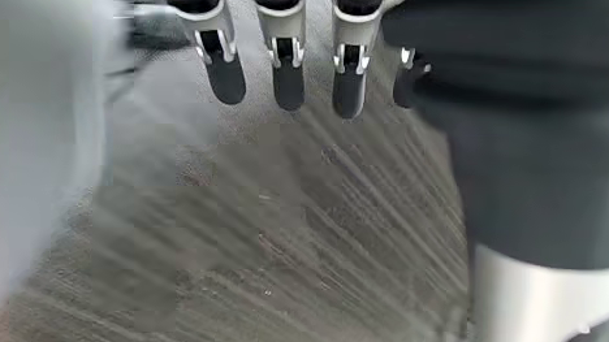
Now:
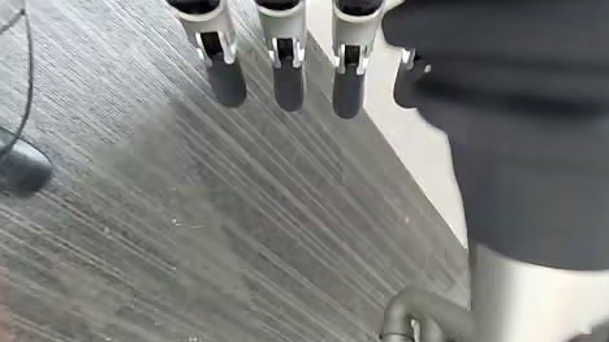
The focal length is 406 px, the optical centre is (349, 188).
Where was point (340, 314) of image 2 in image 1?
[390, 284]
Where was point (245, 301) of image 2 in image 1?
[313, 267]
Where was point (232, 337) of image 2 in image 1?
[299, 296]
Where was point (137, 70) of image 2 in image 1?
hidden
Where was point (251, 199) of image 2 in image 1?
[329, 182]
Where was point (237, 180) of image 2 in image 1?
[320, 164]
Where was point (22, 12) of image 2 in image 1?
hidden
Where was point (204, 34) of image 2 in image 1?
on the gripper
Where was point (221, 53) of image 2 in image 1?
on the gripper
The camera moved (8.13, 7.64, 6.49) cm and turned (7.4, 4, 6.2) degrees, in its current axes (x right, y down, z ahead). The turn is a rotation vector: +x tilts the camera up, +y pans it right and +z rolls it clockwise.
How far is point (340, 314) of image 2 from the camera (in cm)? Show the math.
Match in image 1: (390, 284)
Lens distortion: small
Without the rotation = (390, 284) rotated by (-7.4, -4, -6.2) degrees = (376, 337)
Parallax in x = 376 - 340 = 36 px
Pixels from centre = 376 - 349 = 27 px
Depth = (focal length * move right - pixels from centre * move ahead) / parallax = (406 * 8.13 - 27 * 6.49) / 36 = (3300.78 - 175.23) / 36 = 3125.55 / 36 = 86.8 cm
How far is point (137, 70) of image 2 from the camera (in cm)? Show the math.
Match in image 1: hidden, so can't triangulate
Estimated depth ~ 57.4 cm
